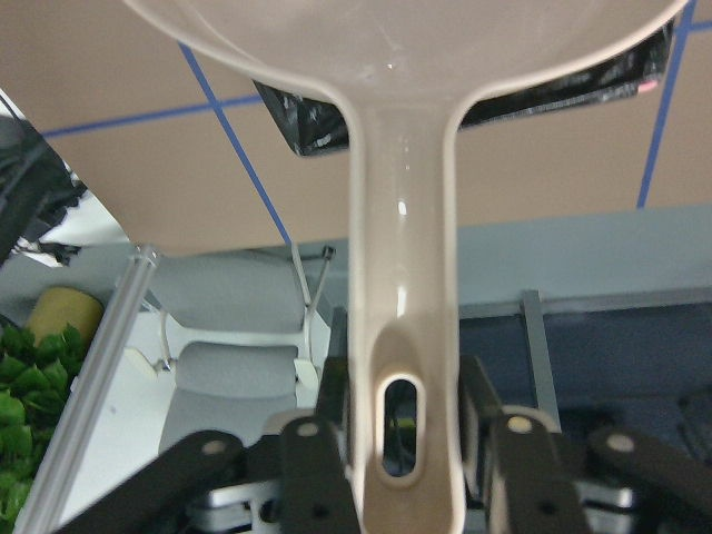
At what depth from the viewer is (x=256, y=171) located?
63.8 centimetres

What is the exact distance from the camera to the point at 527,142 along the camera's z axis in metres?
0.576

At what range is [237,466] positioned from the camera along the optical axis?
100 mm

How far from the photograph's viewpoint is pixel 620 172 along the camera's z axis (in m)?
0.600

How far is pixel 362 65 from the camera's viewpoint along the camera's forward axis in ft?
0.624

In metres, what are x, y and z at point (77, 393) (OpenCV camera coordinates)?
(-0.386, 0.174, 0.699)

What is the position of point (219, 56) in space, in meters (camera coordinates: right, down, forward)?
(-0.044, -0.065, 0.159)

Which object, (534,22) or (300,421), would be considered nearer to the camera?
(300,421)

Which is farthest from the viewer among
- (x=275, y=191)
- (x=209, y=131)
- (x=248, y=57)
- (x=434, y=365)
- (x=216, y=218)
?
(x=216, y=218)

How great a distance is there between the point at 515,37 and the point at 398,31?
0.042 m

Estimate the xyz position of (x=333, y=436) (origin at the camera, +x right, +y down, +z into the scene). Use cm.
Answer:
(-0.5, 3.4, 10.2)

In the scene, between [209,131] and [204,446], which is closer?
[204,446]

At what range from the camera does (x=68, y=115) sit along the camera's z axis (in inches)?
23.22

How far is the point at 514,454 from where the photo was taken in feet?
0.310

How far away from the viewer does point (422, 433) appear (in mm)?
150

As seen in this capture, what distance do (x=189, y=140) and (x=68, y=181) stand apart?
9.49 inches

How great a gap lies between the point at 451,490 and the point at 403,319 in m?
0.049

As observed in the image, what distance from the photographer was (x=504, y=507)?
0.277 feet

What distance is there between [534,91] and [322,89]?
1.085 ft

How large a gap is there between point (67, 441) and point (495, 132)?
0.658 m

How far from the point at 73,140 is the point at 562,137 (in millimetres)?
570

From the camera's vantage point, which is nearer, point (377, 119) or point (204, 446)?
point (204, 446)

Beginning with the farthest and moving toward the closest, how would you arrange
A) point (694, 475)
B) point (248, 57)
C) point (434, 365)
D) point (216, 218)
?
1. point (216, 218)
2. point (248, 57)
3. point (434, 365)
4. point (694, 475)
